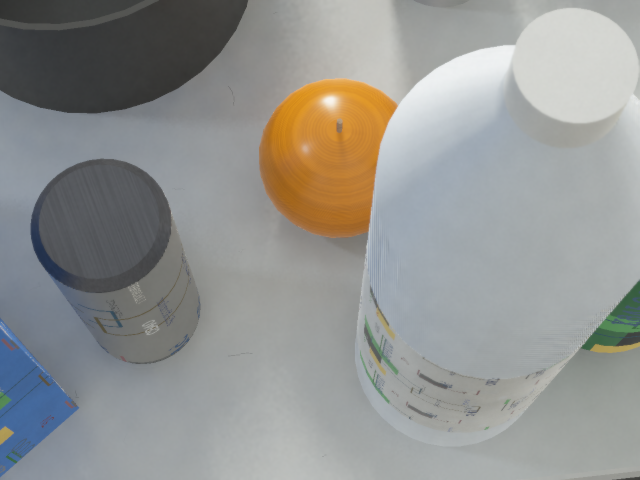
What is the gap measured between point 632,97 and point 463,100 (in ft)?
0.184

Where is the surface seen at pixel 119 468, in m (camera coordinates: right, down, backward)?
(-0.091, 0.104, -0.584)

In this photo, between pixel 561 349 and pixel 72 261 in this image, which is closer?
pixel 561 349

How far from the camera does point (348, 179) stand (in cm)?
56.0

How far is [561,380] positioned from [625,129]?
0.281m

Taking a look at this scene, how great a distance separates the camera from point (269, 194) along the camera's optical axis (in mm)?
587

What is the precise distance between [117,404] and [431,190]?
28.4 centimetres

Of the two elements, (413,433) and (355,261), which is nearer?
(413,433)

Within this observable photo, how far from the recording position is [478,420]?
52.0 centimetres

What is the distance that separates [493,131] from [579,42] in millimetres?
35

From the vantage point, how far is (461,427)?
0.537 metres

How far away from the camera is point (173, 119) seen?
0.637 metres

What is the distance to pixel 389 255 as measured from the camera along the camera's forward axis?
0.387 meters

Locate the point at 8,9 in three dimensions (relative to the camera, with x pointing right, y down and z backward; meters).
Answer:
(-0.158, -0.117, -0.650)

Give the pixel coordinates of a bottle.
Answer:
[500, 227]

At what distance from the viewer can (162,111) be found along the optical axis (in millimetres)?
638

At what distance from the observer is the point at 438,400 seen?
1.616 feet

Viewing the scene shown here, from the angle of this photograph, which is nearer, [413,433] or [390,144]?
[390,144]
